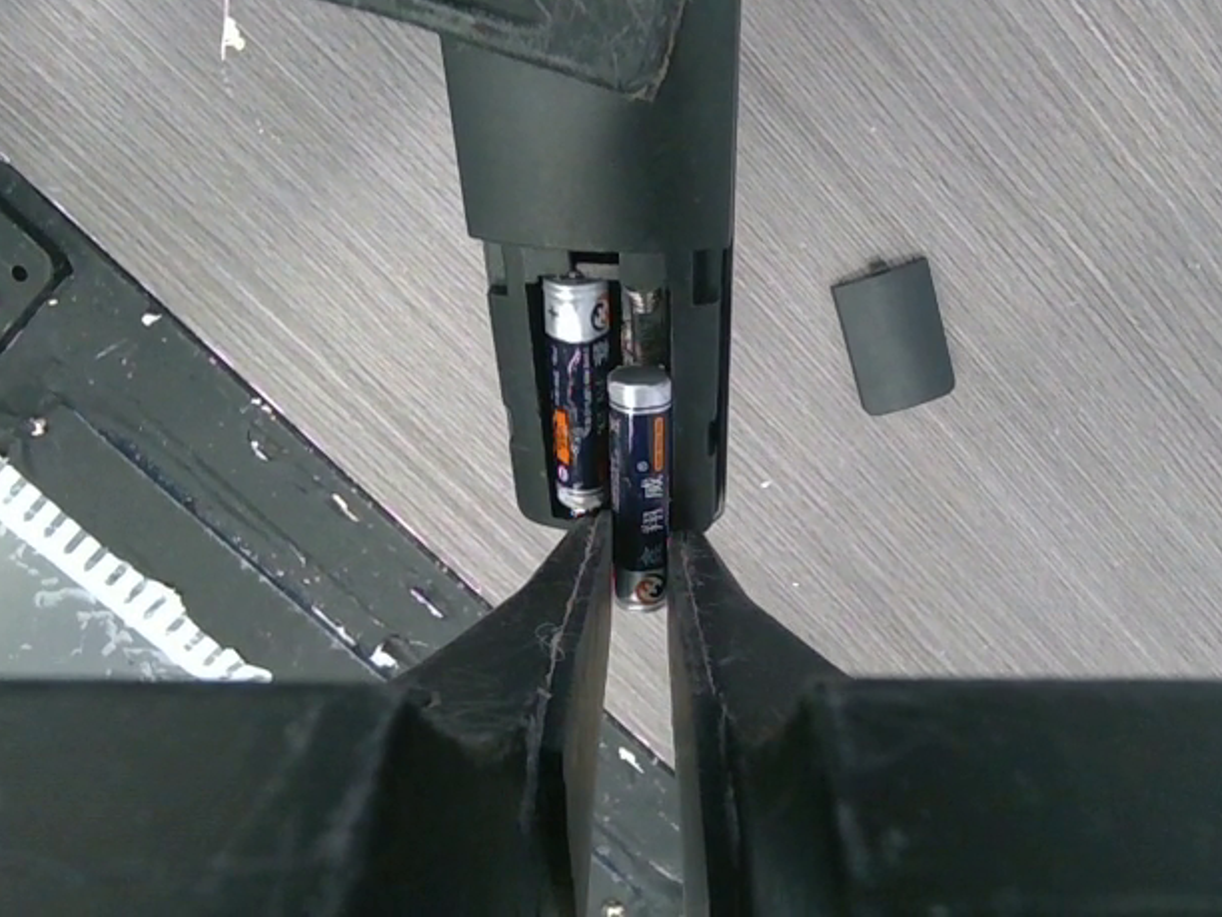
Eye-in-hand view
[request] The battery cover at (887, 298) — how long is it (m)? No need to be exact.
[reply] I'd put the battery cover at (887, 298) at 0.06 metres.
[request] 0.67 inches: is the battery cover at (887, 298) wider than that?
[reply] yes
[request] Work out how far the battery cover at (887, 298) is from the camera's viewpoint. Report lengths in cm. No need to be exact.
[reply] Approximately 34 centimetres.
